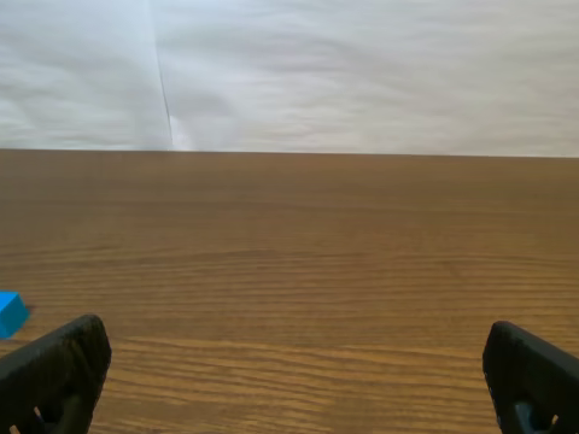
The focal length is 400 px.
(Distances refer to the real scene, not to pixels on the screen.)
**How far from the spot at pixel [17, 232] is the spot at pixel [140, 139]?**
Estimated: 24.9 cm.

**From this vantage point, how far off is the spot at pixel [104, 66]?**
I'd say 58.9 cm.

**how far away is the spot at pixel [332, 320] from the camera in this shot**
Roughly 33.6 cm from the viewpoint.

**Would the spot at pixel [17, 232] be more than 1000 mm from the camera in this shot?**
No.

